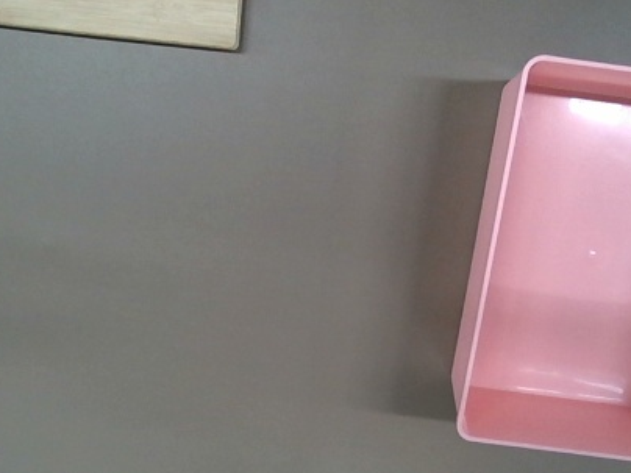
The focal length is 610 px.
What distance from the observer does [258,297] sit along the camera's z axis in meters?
0.606

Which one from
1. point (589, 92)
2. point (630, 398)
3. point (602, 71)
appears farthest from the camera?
point (630, 398)

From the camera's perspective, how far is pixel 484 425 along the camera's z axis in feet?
1.737

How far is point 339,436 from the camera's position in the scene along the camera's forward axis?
626mm

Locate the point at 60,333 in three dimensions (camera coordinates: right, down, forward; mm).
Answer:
(-264, 101, 626)

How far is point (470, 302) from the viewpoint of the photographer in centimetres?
55.0

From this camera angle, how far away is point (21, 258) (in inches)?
24.22

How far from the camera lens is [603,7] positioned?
542 mm

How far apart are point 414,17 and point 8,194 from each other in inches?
16.72

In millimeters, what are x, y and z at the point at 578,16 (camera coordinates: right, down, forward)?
(236, -197, 544)

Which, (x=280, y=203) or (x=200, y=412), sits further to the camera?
(x=200, y=412)

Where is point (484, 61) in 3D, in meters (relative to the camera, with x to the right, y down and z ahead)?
(0.155, -0.159, 0.556)

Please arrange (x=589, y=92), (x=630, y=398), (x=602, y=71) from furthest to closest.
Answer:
1. (x=630, y=398)
2. (x=589, y=92)
3. (x=602, y=71)

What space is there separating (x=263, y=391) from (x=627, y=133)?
433 millimetres

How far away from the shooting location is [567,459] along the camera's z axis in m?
0.613

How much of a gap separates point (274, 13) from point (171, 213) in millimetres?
211

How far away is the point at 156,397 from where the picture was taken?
2.074 ft

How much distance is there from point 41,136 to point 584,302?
55.3cm

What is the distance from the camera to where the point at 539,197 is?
570 mm

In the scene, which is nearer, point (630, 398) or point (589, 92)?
point (589, 92)

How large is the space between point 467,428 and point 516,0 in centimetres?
38.3

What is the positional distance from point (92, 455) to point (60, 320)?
0.506 ft
